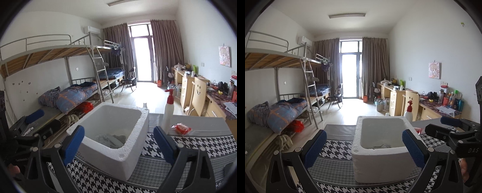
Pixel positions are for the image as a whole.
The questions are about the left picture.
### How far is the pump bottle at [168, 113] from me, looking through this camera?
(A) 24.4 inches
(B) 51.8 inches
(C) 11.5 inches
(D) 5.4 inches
(C) 11.5 inches

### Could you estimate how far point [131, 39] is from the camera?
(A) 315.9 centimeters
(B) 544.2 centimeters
(A) 315.9 centimeters

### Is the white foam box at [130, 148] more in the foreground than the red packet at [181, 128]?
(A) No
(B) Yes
(B) Yes

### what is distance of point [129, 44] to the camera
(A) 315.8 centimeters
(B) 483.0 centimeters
(A) 315.8 centimeters

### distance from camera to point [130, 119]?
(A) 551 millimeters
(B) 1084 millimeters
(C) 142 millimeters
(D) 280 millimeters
(D) 280 millimeters

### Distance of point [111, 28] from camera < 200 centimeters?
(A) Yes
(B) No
(B) No

